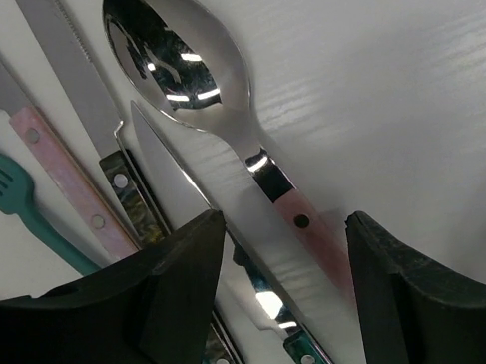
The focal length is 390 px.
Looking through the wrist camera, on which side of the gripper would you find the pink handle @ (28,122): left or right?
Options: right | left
left
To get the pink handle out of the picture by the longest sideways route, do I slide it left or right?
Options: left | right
right
